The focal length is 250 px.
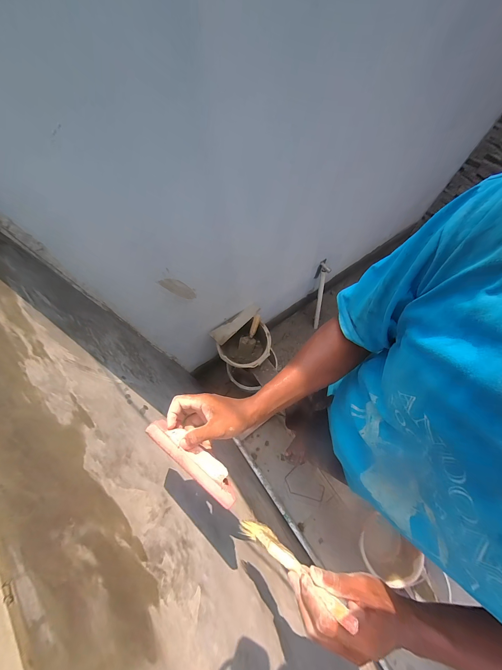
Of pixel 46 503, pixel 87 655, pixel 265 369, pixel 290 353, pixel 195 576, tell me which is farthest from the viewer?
pixel 290 353

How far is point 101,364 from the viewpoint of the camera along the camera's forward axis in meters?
0.48

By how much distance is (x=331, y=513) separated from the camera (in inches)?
58.62

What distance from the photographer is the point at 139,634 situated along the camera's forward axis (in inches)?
8.42

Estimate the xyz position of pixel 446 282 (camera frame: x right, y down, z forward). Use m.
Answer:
(0.161, -0.043, 0.202)

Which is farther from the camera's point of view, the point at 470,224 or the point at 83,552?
the point at 83,552

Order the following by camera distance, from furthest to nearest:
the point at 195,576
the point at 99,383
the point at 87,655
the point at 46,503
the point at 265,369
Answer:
1. the point at 265,369
2. the point at 99,383
3. the point at 195,576
4. the point at 46,503
5. the point at 87,655

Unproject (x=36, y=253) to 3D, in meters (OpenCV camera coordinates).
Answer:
(-0.440, -0.166, 0.505)

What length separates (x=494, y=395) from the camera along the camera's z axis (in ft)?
0.54

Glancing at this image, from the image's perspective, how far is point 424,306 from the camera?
0.731 ft

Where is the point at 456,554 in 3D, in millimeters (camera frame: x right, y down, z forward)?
(181, 192, 216)

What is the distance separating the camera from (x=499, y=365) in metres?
0.16

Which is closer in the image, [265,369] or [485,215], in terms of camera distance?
[485,215]

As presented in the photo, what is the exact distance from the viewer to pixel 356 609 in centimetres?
27.9

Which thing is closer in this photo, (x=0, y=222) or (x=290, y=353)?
(x=0, y=222)

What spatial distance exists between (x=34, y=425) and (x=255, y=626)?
45.8 centimetres

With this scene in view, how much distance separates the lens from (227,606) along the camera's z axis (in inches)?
14.23

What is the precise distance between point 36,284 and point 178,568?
0.51 m

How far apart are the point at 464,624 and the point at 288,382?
1.105 feet

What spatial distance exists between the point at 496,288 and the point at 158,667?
1.335 feet

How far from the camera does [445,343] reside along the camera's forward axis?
0.661 ft

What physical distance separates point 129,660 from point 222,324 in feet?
3.71

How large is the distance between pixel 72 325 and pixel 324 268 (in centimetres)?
131.0
